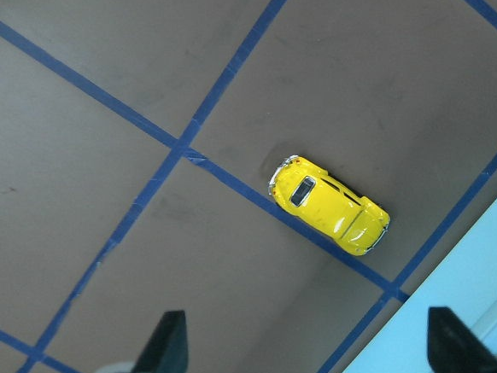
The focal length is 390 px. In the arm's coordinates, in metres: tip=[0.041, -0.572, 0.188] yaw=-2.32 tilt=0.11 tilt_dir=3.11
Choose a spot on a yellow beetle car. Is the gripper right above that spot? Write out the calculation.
Yellow beetle car: at (302, 187)
Where the gripper would land: (273, 202)
Gap right in the image ≈ 0.022 m
Gap up in the image ≈ 0.020 m
Image right, in the arm's axes = (cos(yaw), sin(yaw)) = (cos(-2.32), sin(-2.32)) = (-0.681, -0.732)
Image up, in the arm's axes = (-sin(yaw), cos(yaw)) = (0.732, -0.681)
Move = gap right · image right + gap up · image up = 0.022 · (-0.681, -0.732) + 0.020 · (0.732, -0.681) = (0.000, -0.030) m
New position = tip + move = (0.041, -0.572) + (0.000, -0.030) = (0.041, -0.602) m
Length of the move = √(0.000² + (-0.030)²) = 0.030 m
Lined up (within 0.02 m)? 0.030 ≥ 0.02, so no
